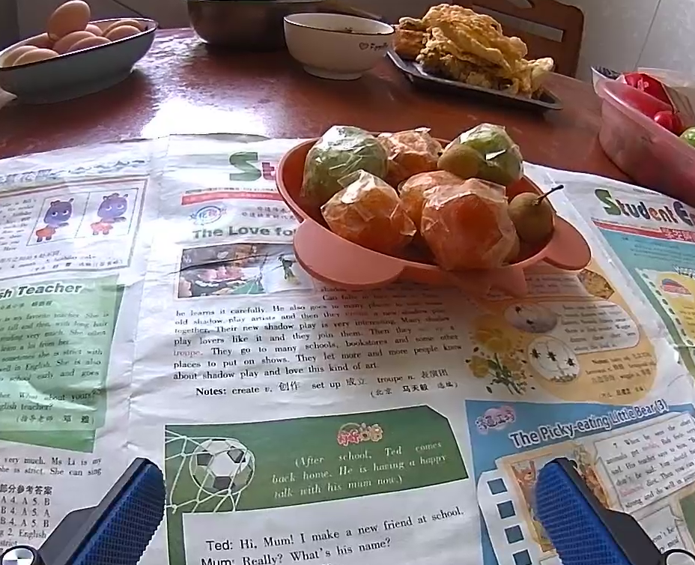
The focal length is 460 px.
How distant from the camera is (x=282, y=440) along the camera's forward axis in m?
0.150

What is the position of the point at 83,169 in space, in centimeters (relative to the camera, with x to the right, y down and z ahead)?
(-16.4, -7.6, 25.2)

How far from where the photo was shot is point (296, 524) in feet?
0.421

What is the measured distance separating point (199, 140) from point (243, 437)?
0.681ft

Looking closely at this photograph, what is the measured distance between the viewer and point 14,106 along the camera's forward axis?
0.357 metres

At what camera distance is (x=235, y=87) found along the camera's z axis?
1.312 feet

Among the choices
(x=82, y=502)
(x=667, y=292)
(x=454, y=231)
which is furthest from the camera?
(x=667, y=292)

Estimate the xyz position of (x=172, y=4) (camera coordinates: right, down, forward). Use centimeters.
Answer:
(-45.0, -74.6, 99.8)

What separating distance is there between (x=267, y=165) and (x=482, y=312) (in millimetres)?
155

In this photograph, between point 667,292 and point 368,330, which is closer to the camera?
point 368,330

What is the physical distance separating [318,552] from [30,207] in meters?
0.246

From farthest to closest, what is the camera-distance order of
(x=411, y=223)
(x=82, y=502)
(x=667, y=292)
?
(x=667, y=292)
(x=411, y=223)
(x=82, y=502)

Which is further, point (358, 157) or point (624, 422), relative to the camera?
point (358, 157)

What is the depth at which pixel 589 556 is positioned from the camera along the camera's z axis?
7.4 cm

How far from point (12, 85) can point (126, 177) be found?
23.0 centimetres

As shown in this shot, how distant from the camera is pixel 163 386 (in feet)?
0.517

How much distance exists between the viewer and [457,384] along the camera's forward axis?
0.179 m

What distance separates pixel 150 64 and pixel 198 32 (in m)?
0.082

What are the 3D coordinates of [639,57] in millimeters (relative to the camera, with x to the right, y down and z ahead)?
(739, -610, 918)

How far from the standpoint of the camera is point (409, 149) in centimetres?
25.3

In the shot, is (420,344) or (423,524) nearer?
(423,524)

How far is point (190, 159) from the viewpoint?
268mm

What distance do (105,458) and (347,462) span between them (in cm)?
8.4
